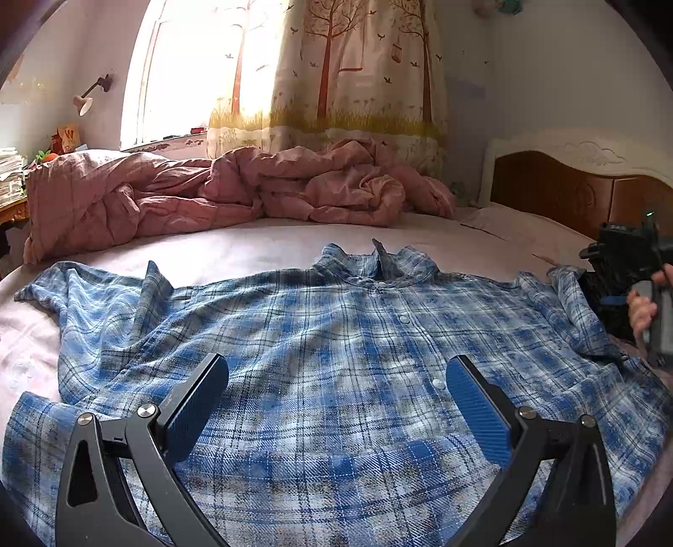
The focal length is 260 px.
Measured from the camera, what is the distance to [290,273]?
37.0 centimetres

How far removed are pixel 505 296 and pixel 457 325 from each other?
144 millimetres

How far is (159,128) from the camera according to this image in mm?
1115

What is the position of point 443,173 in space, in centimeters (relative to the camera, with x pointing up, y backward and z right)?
(61.8, -130.5, 62.1)

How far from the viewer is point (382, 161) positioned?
908 millimetres

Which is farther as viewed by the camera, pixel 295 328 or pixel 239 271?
pixel 239 271

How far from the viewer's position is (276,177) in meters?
0.71

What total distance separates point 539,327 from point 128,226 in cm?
83.6

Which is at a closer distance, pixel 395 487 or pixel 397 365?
pixel 395 487

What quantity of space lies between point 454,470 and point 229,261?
434 mm

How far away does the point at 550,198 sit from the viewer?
84.2 centimetres

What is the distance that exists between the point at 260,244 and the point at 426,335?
1.255 ft

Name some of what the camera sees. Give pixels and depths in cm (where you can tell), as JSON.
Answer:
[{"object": "wooden headboard", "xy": [581, 194]}, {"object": "crumpled pink quilt", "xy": [210, 194], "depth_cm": 64.2}, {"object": "blue plaid shirt", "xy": [337, 345], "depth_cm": 23.7}]

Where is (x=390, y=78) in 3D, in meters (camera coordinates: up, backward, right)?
(0.961, -0.929, 0.261)

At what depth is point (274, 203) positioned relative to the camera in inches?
28.42

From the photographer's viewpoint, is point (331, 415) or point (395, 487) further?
point (331, 415)

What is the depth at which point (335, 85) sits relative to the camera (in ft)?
3.37

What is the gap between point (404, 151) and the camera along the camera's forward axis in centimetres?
109.9
